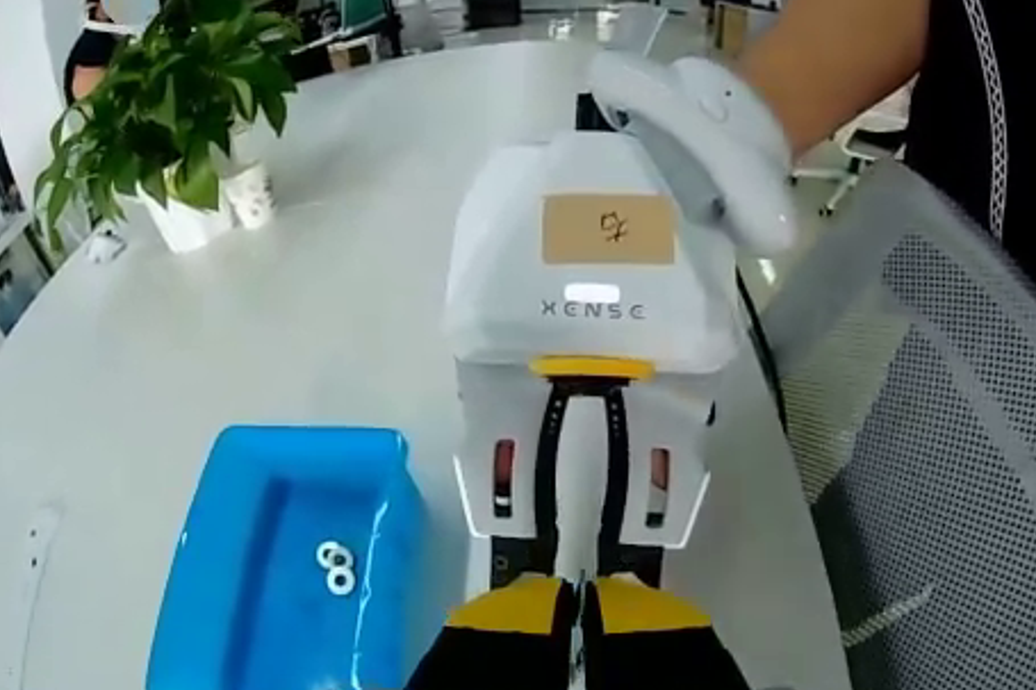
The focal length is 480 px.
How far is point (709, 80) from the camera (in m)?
0.087
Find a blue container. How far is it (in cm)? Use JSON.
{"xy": [258, 650], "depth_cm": 17.8}
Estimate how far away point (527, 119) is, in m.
0.685
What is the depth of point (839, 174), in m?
2.019
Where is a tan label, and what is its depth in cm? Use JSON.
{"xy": [593, 228], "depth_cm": 9.0}
